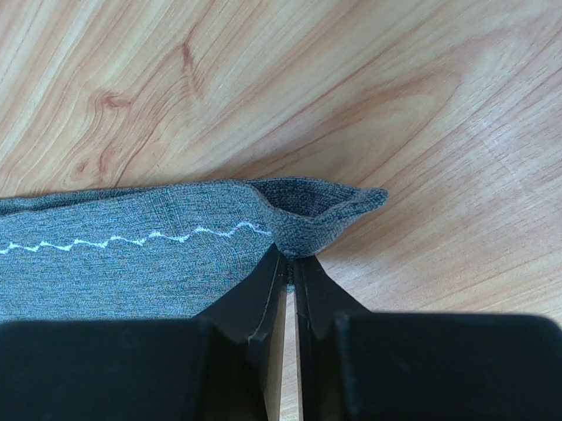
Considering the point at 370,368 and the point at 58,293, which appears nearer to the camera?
the point at 370,368

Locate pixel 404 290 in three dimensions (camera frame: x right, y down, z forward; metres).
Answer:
(0.048, 0.031, 0.145)

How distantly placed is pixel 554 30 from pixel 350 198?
7.4 centimetres

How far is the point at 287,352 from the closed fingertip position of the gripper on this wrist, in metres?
0.058

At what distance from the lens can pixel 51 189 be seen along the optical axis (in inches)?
7.00

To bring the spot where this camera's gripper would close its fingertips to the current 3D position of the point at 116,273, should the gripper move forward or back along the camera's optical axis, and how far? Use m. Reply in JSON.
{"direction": "forward", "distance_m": 0.035}

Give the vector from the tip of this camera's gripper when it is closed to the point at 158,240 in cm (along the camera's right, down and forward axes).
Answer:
(-5.6, -0.4, 1.6)

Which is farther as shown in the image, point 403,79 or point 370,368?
point 403,79

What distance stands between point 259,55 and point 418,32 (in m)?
0.050

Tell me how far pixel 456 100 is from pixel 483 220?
0.138ft

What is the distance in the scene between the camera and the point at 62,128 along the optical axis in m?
0.161

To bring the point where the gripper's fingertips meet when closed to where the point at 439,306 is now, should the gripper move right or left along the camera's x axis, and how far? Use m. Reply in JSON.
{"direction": "right", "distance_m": 0.058}

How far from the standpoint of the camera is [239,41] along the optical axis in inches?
4.89

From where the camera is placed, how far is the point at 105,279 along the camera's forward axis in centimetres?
18.8

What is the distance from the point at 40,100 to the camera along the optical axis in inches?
6.22

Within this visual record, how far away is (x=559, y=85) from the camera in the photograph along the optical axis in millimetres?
103

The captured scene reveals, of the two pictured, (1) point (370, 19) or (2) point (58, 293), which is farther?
(2) point (58, 293)

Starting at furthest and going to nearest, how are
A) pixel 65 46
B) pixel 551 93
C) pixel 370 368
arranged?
pixel 65 46
pixel 551 93
pixel 370 368

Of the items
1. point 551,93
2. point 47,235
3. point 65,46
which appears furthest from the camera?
point 47,235

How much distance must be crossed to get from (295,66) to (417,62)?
0.038 m

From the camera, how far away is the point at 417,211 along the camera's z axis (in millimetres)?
131

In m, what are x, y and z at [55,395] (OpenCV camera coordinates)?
(-0.018, 0.015, 0.031)

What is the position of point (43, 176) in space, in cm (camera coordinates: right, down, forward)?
(-10.9, -1.6, 17.6)

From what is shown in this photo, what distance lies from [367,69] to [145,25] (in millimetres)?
78

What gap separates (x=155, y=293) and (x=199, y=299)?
0.078 feet

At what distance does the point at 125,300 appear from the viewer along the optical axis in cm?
19.2

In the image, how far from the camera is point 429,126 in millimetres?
118
